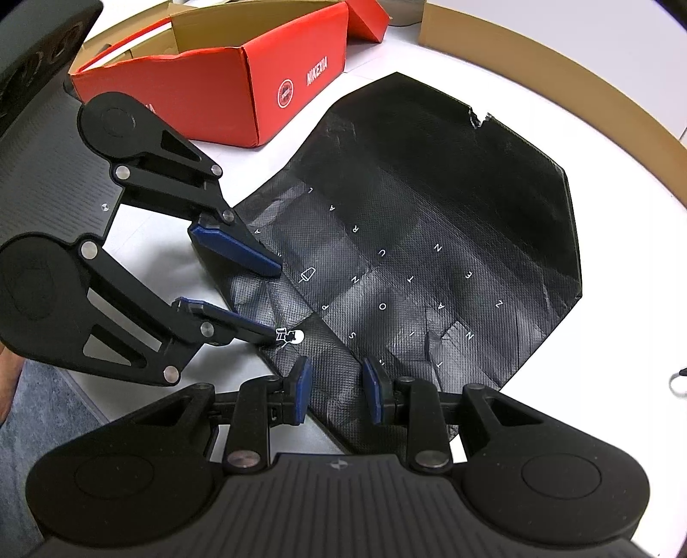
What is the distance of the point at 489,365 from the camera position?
0.152 meters

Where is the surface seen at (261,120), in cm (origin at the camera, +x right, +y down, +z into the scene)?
(-6.6, -14.6, 23.9)

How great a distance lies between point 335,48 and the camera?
285 mm

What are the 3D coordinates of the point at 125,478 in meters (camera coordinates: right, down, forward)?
(-0.041, 0.036, 0.043)

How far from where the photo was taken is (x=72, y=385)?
0.159 meters

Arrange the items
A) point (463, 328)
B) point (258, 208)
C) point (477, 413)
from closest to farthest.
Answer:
point (477, 413)
point (463, 328)
point (258, 208)

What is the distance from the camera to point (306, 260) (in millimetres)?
178

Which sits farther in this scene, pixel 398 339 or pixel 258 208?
pixel 258 208

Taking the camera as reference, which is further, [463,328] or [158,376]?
[463,328]

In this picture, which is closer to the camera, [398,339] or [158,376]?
[158,376]

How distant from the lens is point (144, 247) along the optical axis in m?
0.216

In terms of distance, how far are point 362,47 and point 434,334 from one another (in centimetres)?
49.7

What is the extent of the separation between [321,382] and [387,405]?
0.204 feet

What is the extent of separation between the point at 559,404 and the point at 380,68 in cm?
44.4

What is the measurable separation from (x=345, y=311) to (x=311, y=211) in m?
0.068

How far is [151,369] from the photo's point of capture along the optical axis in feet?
0.351

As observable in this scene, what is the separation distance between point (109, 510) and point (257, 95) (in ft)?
0.874

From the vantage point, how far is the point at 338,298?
0.168 metres

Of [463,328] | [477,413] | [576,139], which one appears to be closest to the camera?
[477,413]

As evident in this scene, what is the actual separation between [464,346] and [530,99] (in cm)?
44.3

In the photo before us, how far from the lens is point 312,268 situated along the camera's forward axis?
175mm

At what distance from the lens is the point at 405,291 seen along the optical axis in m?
0.168

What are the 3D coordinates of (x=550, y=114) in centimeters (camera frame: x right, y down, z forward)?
(31.4, -26.0, 34.0)
